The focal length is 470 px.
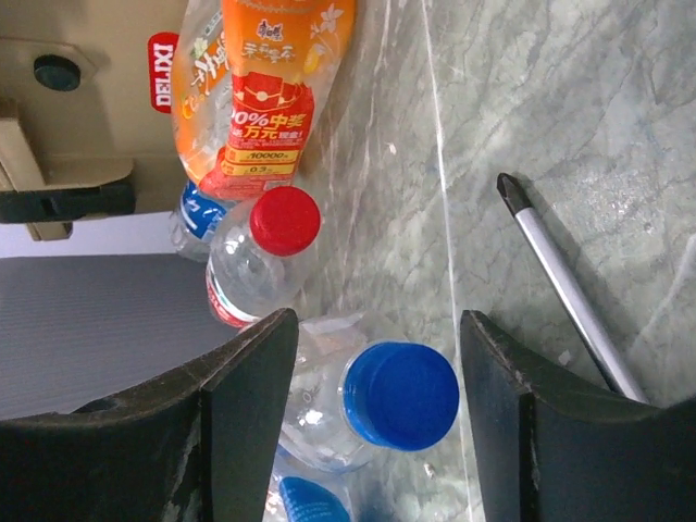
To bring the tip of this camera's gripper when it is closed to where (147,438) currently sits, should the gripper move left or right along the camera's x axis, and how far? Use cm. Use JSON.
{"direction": "left", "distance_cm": 3.7}

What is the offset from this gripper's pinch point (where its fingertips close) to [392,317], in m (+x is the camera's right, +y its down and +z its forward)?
(0.009, 0.006, 0.057)

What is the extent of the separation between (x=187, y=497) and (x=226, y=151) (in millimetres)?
180

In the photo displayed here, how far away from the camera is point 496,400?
0.306 feet

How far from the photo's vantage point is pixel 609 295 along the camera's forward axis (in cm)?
10.1

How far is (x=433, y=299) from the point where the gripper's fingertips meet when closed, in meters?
0.031

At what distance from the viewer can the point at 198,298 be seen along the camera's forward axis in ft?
1.434

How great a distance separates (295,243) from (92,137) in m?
0.235

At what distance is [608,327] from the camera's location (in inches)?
4.02

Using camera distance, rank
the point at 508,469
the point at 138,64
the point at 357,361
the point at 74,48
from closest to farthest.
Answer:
1. the point at 508,469
2. the point at 357,361
3. the point at 74,48
4. the point at 138,64

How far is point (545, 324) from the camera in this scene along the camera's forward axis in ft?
0.396

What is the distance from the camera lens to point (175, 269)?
0.472m

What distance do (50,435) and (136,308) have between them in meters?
0.395

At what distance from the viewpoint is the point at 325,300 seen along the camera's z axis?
11.27 inches

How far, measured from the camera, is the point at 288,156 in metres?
0.235

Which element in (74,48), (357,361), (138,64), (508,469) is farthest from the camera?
(138,64)

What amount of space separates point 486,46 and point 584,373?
0.093 metres

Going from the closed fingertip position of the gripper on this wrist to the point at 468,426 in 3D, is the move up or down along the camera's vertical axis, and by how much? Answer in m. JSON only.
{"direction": "down", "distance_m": 0.040}

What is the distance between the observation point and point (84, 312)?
0.400m

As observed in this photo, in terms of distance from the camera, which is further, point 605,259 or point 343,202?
point 343,202

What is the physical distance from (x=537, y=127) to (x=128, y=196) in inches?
15.02

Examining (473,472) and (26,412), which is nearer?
(473,472)

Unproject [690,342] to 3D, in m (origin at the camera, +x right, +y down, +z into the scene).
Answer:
(0.067, 0.016, 0.085)

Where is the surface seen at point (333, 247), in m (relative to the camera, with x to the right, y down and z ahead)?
(-0.007, -0.007, 0.264)

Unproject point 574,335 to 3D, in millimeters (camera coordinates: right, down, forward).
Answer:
(56, 19, 112)

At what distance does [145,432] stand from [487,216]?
0.351ft

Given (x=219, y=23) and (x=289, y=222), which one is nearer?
(x=289, y=222)
